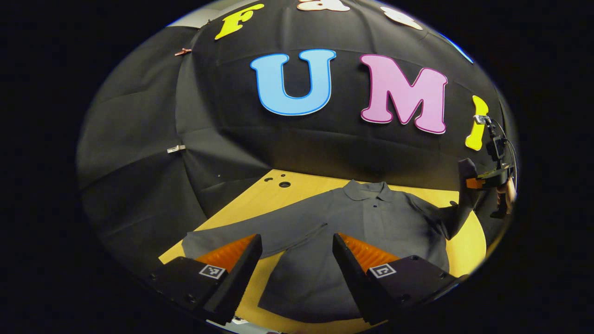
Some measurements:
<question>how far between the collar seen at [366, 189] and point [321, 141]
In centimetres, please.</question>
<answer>It comes to 28.9 centimetres.</answer>
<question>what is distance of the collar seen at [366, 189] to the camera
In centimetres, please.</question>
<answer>55.1 centimetres.</answer>
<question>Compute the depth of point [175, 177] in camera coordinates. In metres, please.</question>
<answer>It's roughly 0.579 metres from the lens.</answer>
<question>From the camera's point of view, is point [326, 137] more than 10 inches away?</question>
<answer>Yes</answer>
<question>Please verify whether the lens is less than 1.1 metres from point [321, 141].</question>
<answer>Yes</answer>
